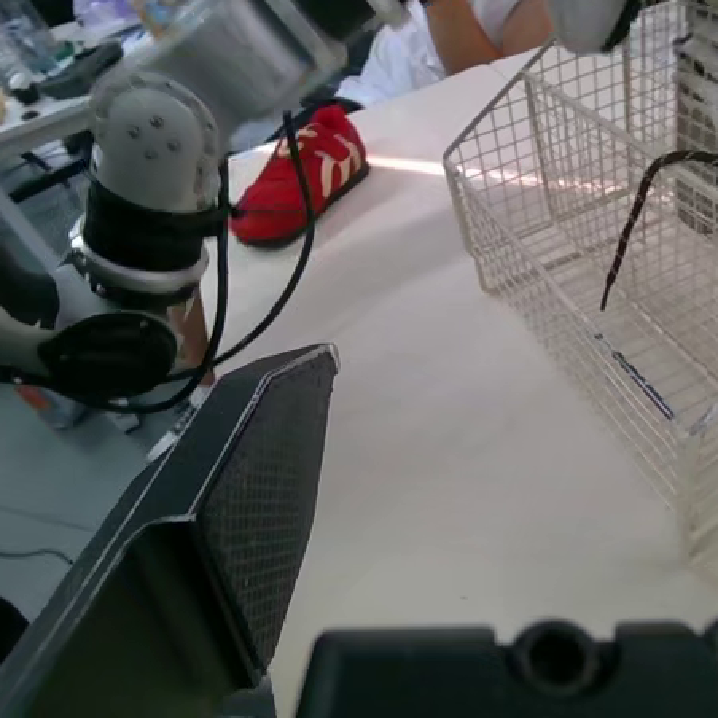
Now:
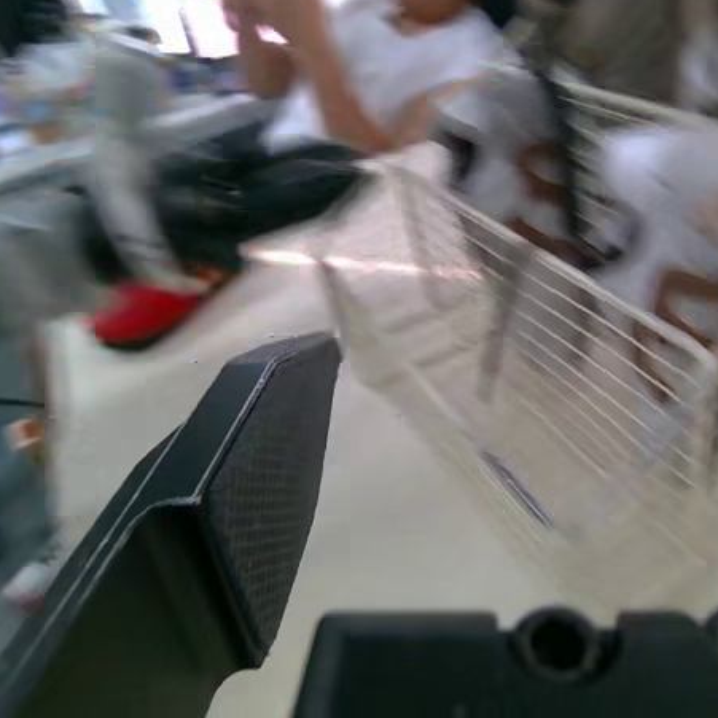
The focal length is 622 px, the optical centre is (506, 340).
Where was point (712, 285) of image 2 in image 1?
out of view
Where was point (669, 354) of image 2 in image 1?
out of view
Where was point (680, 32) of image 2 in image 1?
out of view
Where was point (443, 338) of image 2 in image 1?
[562, 247]
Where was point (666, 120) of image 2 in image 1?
out of view
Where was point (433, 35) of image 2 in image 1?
out of view
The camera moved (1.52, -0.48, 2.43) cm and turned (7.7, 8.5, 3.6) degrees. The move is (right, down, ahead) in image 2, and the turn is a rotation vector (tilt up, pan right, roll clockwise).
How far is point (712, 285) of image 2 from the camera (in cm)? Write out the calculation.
Match in image 1: out of view, so can't triangulate
Estimated depth: about 20.2 cm
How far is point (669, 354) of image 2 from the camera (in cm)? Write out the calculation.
Match in image 1: out of view, so can't triangulate
Estimated depth: about 21.5 cm
